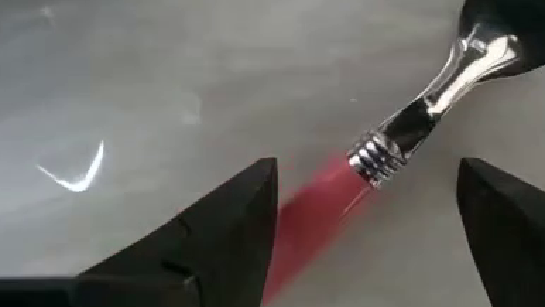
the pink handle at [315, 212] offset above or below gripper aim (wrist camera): down: 0.005 meters
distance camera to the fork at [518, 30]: 0.098 meters
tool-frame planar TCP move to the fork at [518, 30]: right: 0.028 meters; up: 0.037 meters
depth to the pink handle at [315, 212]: 0.107 meters
